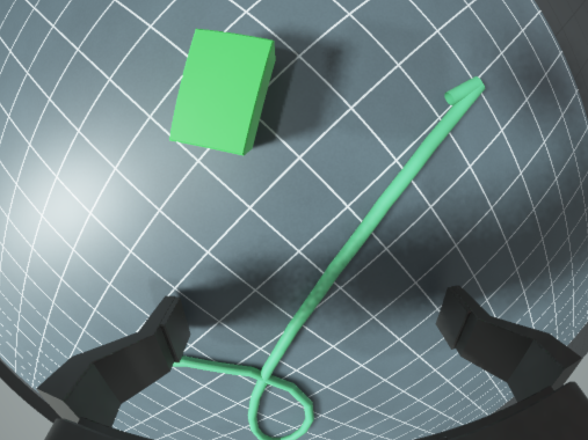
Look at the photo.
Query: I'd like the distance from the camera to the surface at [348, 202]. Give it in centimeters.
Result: Roughly 8.4 cm
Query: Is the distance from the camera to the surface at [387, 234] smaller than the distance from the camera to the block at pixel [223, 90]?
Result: No
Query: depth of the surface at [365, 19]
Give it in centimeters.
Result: Roughly 6.5 cm
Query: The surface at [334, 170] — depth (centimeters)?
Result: Roughly 8.0 cm
